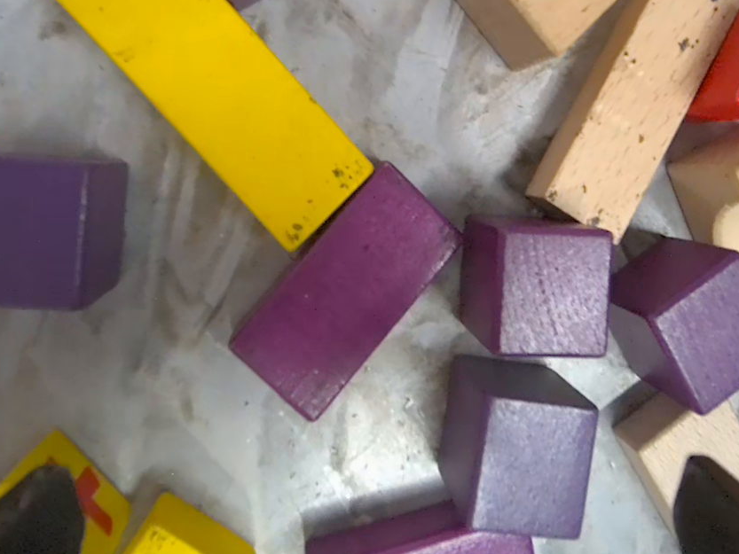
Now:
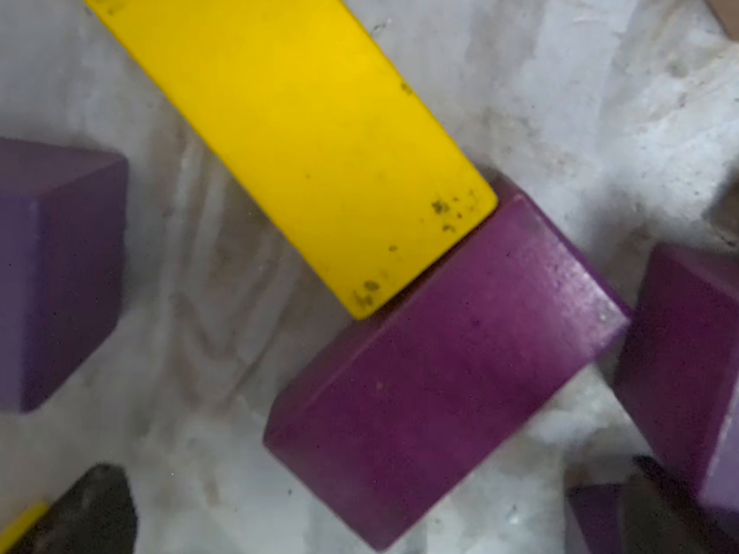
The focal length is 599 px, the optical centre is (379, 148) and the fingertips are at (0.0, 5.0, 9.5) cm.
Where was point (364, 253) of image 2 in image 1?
[291, 205]
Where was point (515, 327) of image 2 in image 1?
[391, 248]
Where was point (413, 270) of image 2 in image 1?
[323, 215]
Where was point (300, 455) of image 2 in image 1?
[254, 351]
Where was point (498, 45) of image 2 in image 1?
[370, 78]
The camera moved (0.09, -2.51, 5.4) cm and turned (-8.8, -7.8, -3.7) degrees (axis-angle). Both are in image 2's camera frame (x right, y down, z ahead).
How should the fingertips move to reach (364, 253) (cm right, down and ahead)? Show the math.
In image 1: (291, 205)
Lens distortion: small
Without the rotation = (291, 205) rotated by (8.8, 7.8, 3.7) degrees = (373, 109)
Shift in y = 109 − 253 = -144 px
Pixels from centre = 109 − 148 = -39 px
Depth = (focal length × move down − pixels from centre × move ahead) / shift = (599 × (-2.51) − (-39) × 5.4) / (-144) = (-1503.49 − (-210.6)) / (-144) = -1292.89 / (-144) = 9.0 cm
Right of the camera = (x − centre x) × depth / focal length = (364 − 379) × 9.0 / 599 = -0.2 cm
Down from the camera = (y − centre y) × depth / focal length = (253 − 148) × 9.0 / 599 = 1.6 cm
From the fingertips = (right, down, depth) − fingertips = (-0.2, 1.6, 9.0) − (0.0, 5.0, 9.5) = (-0.2, -3.4, -0.5) cm
Between the fingers? no
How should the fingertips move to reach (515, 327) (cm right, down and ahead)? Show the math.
In image 1: (391, 248)
Lens distortion: small
Without the rotation = (391, 248) rotated by (8.8, 7.8, 3.7) degrees = (469, 159)
Shift in y = 159 − 327 = -168 px
Pixels from centre = 159 − 148 = 11 px
Depth = (focal length × move down − pixels from centre × move ahead) / shift = (599 × (-2.51) − 11 × 5.4) / (-168) = (-1503.49 − 59.4) / (-168) = -1562.89 / (-168) = 9.3 cm
Right of the camera ≈ 2.1 cm
Down from the camera ≈ 2.6 cm
From the fingertips = (right, down, depth) − fingertips = (2.1, 2.6, 9.3) − (0.0, 5.0, 9.5) = (2.1, -2.4, -0.2) cm
Between the fingers? no
